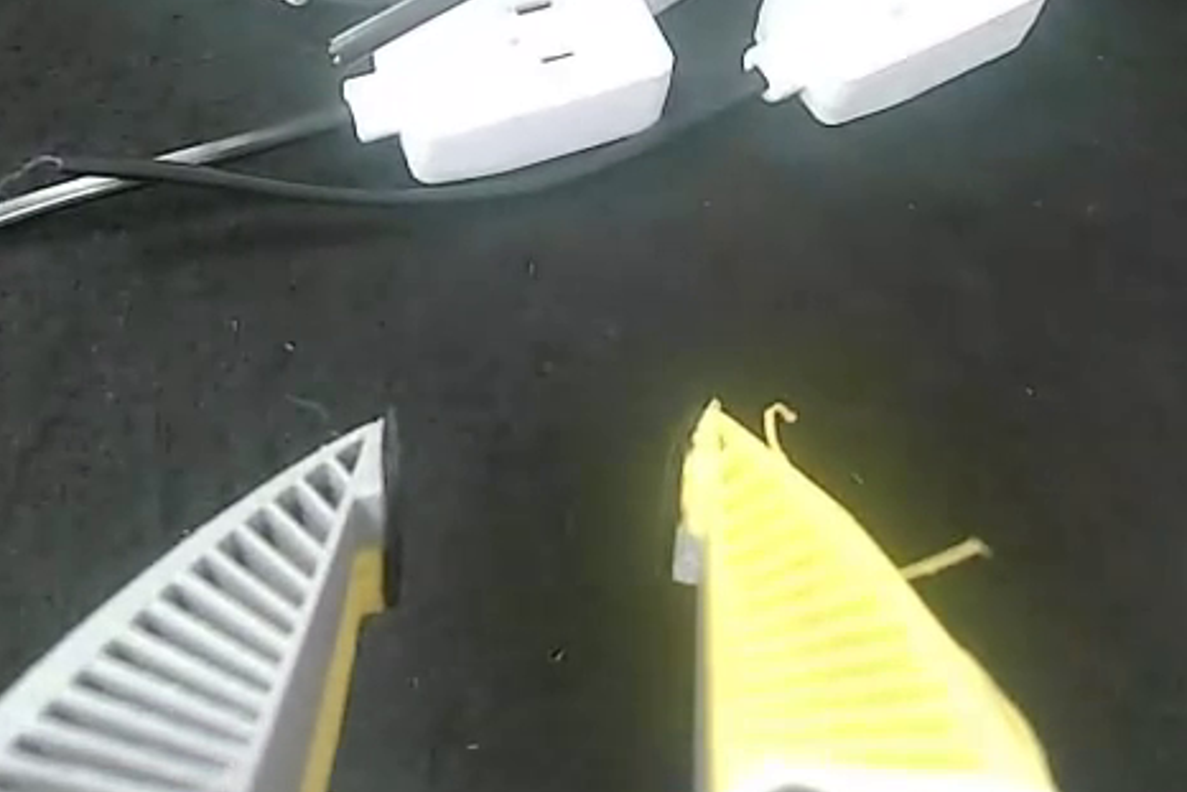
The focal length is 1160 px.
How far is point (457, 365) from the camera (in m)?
0.191
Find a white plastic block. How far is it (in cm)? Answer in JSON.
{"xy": [554, 64], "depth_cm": 20.0}
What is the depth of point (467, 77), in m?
0.199
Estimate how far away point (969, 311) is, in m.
0.203
